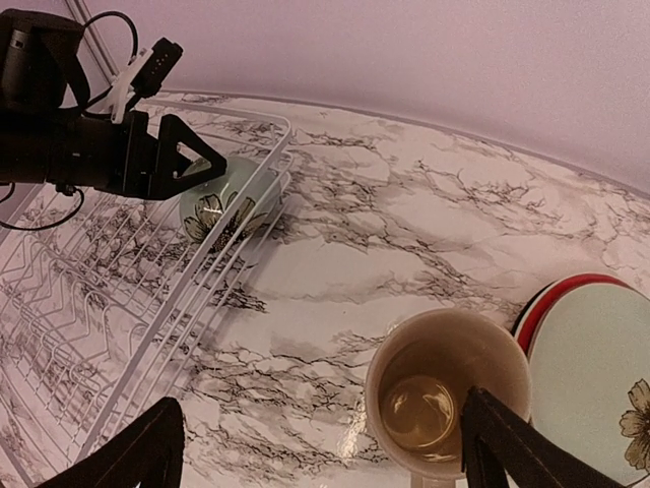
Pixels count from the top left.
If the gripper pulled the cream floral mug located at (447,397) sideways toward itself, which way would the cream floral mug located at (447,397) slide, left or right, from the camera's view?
left

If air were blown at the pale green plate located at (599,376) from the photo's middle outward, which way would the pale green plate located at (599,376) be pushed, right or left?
right

